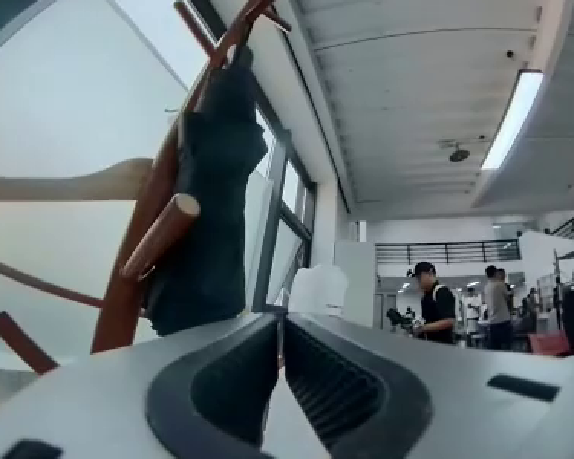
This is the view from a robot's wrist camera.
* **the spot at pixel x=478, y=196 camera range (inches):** 108.5
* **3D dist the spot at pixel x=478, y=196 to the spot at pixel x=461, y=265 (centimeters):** 371.0
